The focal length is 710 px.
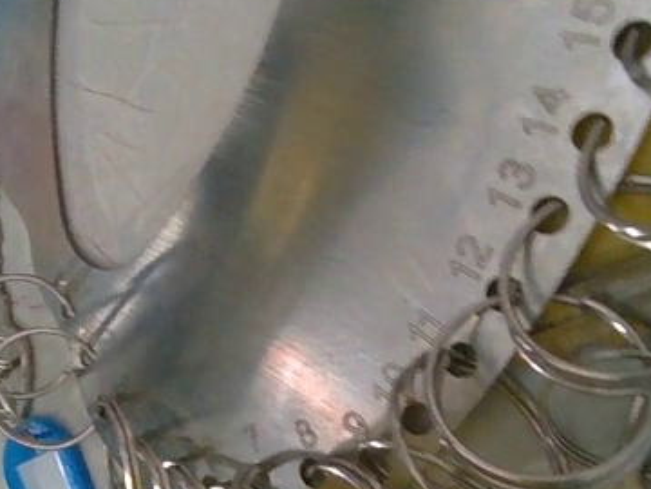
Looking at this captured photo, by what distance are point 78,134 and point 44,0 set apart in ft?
0.09

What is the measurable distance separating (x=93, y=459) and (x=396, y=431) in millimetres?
62

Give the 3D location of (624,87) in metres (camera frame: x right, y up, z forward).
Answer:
(0.032, 0.017, 0.081)

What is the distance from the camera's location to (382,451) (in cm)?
9.6

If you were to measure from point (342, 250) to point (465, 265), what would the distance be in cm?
1.7

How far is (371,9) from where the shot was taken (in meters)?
0.10

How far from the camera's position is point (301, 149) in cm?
10.1

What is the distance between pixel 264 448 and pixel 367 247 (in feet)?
0.12

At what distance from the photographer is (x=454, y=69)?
0.09 m

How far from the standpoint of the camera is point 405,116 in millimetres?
94

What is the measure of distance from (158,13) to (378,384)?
0.07 m

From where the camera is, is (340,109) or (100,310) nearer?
(340,109)

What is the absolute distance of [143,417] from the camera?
0.12 meters

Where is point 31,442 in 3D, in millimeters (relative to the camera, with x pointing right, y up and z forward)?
(-57, -38, 130)

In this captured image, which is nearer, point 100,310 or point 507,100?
point 507,100

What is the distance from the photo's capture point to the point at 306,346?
102mm

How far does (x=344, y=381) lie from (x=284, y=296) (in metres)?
0.01

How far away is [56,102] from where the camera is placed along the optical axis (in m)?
0.13

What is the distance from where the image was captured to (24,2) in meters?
0.13

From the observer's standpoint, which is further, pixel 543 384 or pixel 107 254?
pixel 107 254

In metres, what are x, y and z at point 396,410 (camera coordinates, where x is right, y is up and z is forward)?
(0.009, -0.022, 0.095)
